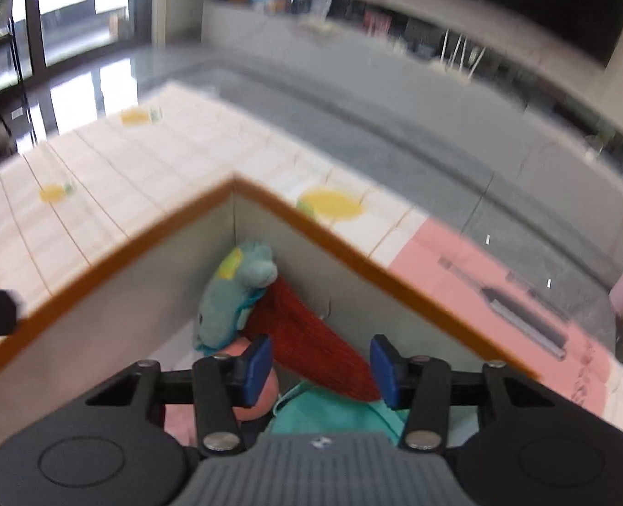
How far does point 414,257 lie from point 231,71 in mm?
1696

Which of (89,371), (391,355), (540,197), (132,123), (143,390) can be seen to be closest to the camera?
(143,390)

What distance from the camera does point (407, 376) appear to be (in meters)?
0.09

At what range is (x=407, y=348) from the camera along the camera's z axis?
18.5cm

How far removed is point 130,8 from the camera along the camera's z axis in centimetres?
170.3

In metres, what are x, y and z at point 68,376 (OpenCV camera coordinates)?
(-0.146, 0.072, 0.158)

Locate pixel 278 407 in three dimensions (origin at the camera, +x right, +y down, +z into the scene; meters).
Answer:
(-0.020, 0.093, 0.192)

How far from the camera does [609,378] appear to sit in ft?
0.84

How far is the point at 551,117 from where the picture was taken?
47.45 inches

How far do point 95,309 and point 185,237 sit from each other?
0.07 meters

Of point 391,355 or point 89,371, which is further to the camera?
point 89,371

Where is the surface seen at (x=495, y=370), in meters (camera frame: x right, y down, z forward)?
(0.051, 0.033, 0.082)

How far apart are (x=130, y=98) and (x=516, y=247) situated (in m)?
1.74

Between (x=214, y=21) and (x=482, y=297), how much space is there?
226.3 centimetres

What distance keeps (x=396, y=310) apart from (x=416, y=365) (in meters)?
0.09

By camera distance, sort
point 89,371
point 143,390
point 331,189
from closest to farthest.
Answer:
point 143,390
point 89,371
point 331,189

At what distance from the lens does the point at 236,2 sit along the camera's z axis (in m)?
1.65

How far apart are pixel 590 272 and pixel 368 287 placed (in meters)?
1.36

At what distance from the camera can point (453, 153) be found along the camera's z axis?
4.467 feet

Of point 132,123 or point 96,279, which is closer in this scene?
point 96,279

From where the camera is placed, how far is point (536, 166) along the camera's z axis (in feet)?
3.83

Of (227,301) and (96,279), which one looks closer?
(96,279)

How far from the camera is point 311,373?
0.623 feet
